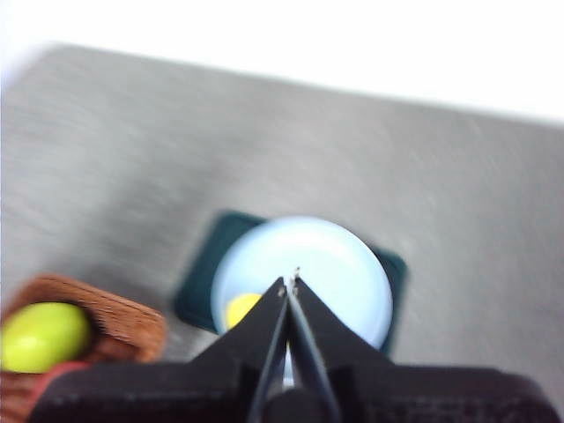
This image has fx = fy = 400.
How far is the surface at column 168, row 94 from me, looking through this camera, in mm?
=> 719 millimeters or so.
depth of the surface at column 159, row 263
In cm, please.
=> The surface at column 159, row 263 sits about 53.0 centimeters away.
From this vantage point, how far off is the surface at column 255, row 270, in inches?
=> Approximately 19.3 inches.
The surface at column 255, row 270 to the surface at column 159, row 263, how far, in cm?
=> 13.6 centimeters or so.
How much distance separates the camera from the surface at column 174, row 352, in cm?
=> It's about 46.4 centimeters away.
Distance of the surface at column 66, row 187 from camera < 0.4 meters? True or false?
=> false
